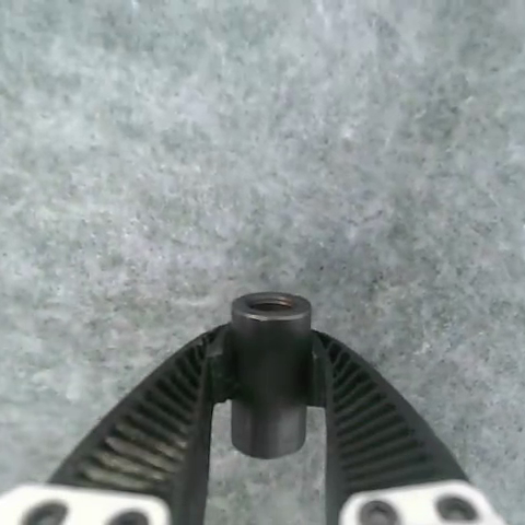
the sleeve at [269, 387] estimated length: 1.6 inches
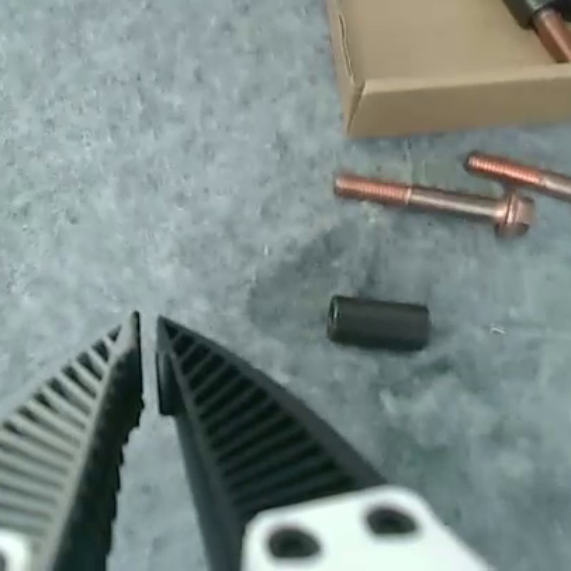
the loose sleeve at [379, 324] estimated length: 1.3 inches
